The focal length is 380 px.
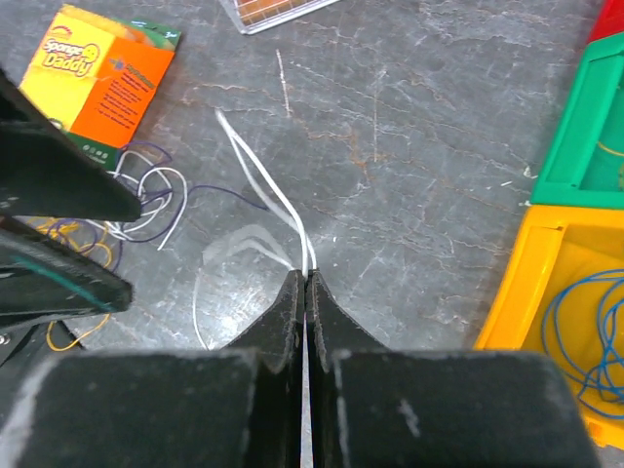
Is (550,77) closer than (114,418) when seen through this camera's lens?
No

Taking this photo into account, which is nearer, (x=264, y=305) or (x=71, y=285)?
(x=71, y=285)

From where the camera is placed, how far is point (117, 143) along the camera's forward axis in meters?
0.362

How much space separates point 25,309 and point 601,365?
1.076 ft

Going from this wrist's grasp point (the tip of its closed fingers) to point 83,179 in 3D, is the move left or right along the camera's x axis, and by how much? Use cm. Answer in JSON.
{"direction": "left", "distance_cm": 10.7}

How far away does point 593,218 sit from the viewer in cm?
21.9

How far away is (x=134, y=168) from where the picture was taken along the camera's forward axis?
0.372m

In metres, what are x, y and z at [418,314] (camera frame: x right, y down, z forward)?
(0.084, 0.062, 0.295)

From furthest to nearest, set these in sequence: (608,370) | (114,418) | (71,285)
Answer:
(608,370) → (71,285) → (114,418)

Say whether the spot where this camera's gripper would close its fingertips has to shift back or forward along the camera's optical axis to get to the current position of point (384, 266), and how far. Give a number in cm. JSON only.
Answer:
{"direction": "forward", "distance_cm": 15.6}

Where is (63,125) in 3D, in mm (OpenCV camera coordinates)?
(-204, -91, 313)

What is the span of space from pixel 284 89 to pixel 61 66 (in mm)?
190

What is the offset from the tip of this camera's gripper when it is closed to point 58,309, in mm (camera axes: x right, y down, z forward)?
(-90, 9, -11)

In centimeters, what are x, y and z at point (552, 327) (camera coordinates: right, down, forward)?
(17.2, 6.6, 26.8)

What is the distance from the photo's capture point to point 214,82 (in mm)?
363

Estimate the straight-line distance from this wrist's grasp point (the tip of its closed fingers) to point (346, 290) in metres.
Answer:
0.166

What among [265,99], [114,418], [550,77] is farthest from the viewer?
[265,99]

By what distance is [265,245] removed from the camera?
0.331 metres

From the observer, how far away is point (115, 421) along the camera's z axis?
0.030 meters

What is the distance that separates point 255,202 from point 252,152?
46mm

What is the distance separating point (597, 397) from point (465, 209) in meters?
0.153

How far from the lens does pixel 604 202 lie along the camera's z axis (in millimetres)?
217

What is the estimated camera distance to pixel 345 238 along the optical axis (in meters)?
0.315

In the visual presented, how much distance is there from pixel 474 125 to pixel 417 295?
0.471 feet

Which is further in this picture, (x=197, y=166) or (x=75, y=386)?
(x=197, y=166)

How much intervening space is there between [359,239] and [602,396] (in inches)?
7.69

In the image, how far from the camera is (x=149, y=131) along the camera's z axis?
37.3cm
